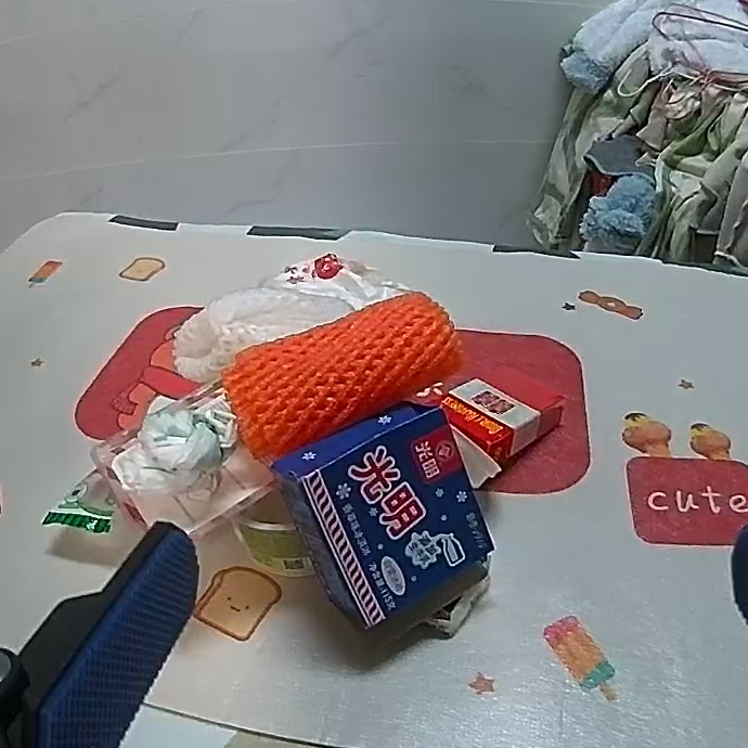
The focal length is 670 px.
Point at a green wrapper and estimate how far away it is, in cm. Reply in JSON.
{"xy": [79, 506], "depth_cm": 34.3}
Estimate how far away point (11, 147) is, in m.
1.128
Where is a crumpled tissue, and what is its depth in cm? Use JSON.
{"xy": [172, 447], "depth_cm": 28.9}
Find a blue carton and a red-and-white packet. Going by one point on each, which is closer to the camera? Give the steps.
Blue carton: at (389, 514), depth ≈ 30.2 cm
Red-and-white packet: at (505, 413), depth ≈ 43.1 cm
Depths: 30.2 < 43.1
Closer: blue carton
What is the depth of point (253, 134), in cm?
124.4
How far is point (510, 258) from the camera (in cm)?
67.7
